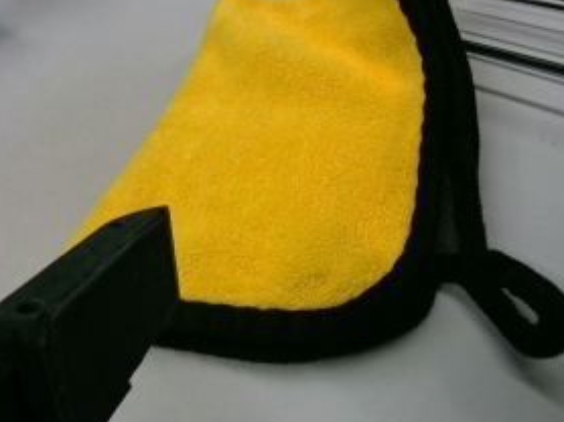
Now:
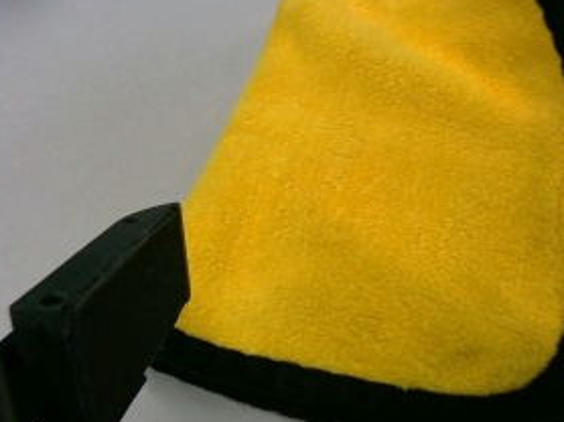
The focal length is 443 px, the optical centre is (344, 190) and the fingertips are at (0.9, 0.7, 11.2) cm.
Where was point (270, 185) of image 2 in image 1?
[182, 165]
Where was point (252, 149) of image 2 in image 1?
[171, 139]
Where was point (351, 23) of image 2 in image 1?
[263, 32]
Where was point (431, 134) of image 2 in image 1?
[320, 114]
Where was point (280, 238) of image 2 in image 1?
[185, 205]
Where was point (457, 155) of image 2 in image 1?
[339, 127]
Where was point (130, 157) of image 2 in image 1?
[80, 160]
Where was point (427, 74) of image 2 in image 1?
[319, 65]
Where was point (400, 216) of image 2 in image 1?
[284, 179]
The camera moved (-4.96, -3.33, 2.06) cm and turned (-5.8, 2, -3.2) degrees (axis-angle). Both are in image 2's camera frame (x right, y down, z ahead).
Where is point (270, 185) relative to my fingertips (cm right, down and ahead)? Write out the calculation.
In image 1: (182, 165)
Lens distortion: small
With the camera's turn undone = (182, 165) rotated by (5.8, -2, 3.2) degrees = (165, 109)
Shift in x = 165 - 270 = -105 px
Pixels from centre = 165 - 344 = -179 px
Depth = (focal length * move right - pixels from centre * move ahead) / shift = (443 * (-4.96) - (-179) * 2.06) / (-105) = (-2197.28 - (-368.74)) / (-105) = -1828.54 / (-105) = 17.4 cm
Right of the camera = (x - centre x) * depth / focal length = (270 - 344) * 17.4 / 443 = -2.9 cm
Down from the camera = (y - centre y) * depth / focal length = (185 - 190) * 17.4 / 443 = -0.2 cm
Offset = (right, down, depth) - fingertips = (-2.9, -0.2, 17.4) - (0.9, 0.7, 11.2) = (-3.8, -0.9, 6.2) cm
Would closing now pinch that exact spot? no
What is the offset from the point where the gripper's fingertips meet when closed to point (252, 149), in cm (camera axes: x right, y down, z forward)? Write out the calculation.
In image 1: (171, 139)
Lens distortion: small
With the camera's turn undone = (171, 139) rotated by (5.8, -2, 3.2) degrees = (154, 81)
Shift in x = 154 - 252 = -98 px
Pixels from centre = 154 - 344 = -190 px
Depth = (focal length * move right - pixels from centre * move ahead) / shift = (443 * (-4.96) - (-190) * 2.06) / (-98) = (-2197.28 - (-391.4)) / (-98) = -1805.88 / (-98) = 18.4 cm
Right of the camera = (x - centre x) * depth / focal length = (252 - 344) * 18.4 / 443 = -3.8 cm
Down from the camera = (y - centre y) * depth / focal length = (149 - 190) * 18.4 / 443 = -1.7 cm
Offset = (right, down, depth) - fingertips = (-3.8, -1.7, 18.4) - (0.9, 0.7, 11.2) = (-4.7, -2.4, 7.2) cm
Would closing now pinch that exact spot? no
